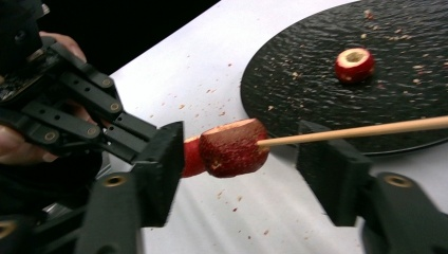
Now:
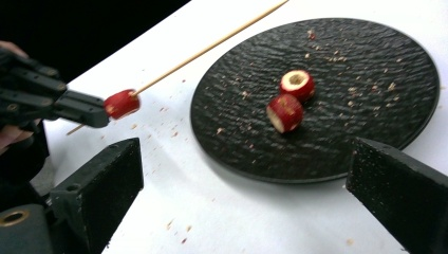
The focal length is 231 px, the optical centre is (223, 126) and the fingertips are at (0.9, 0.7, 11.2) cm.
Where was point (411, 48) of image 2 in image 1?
out of view
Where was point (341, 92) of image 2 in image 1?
[405, 70]
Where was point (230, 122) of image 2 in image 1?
[281, 100]
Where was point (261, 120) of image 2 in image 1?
[313, 98]
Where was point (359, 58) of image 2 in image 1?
[427, 35]
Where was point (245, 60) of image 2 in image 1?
[295, 43]
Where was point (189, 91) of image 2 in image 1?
[236, 74]
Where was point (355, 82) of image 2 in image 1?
[422, 59]
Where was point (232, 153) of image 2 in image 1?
[285, 128]
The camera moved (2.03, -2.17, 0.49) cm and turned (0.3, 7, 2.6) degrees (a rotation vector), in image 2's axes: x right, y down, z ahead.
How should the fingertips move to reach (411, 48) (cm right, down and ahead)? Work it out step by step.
Match in image 1: out of view, so can't triangulate
Depth by eye: about 19.0 cm
Right of the camera: about 15.7 cm
Down from the camera: about -6.5 cm
From the fingertips = (right, down, depth) - fingertips = (15.7, -6.5, 19.0) - (0.9, 0.7, 11.2) = (14.8, -7.2, 7.8) cm
Between the fingers? no
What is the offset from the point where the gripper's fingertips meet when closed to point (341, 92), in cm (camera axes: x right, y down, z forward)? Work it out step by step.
Match in image 1: (405, 70)
Lens distortion: small
With the camera's turn undone = (405, 70) rotated by (-0.3, -7, -2.6) degrees = (361, 69)
Parallax in y = 69 - 92 = -23 px
Pixels from centre = 69 - 126 = -57 px
Depth = (focal length * move down - pixels from centre * move ahead) / parallax = (231 * (-2.17) - (-57) * 0.49) / (-23) = (-501.27 - (-27.93)) / (-23) = -473.34 / (-23) = 20.6 cm
Right of the camera = (x - centre x) * depth / focal length = (341 - 223) * 20.6 / 231 = 10.5 cm
Down from the camera = (y - centre y) * depth / focal length = (92 - 126) * 20.6 / 231 = -3.0 cm
From the fingertips = (right, down, depth) - fingertips = (10.5, -3.0, 20.6) - (0.9, 0.7, 11.2) = (9.6, -3.7, 9.4) cm
Between the fingers? no
